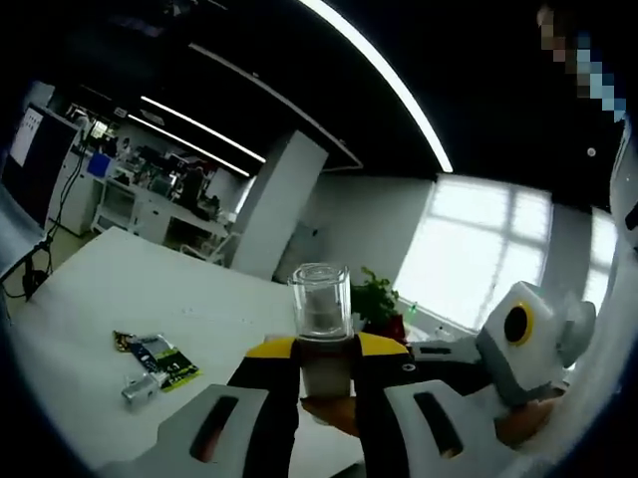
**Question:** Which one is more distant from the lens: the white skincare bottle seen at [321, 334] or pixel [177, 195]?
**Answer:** pixel [177, 195]

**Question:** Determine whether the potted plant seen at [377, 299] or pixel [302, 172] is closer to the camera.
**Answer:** the potted plant seen at [377, 299]

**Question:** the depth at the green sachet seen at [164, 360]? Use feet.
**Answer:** 1.0 feet

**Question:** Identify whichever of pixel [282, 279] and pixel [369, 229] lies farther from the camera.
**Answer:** pixel [282, 279]

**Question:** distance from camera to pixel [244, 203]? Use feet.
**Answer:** 10.5 feet

